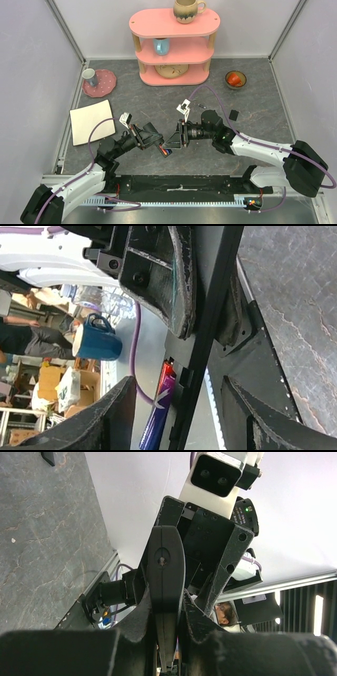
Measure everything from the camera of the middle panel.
[request] Estimate the left/right move needed to align the gripper with the purple battery at column 158, row 417. Report lengths in inches. Reply in plain English.
[reply] Measured left/right from the fingertips, the purple battery at column 158, row 417 sits 0.4 inches left.
[request] the depth at the purple battery at column 158, row 417 (inches)? Reply in plain English.
[reply] The camera sees the purple battery at column 158, row 417 at a depth of 5.7 inches.
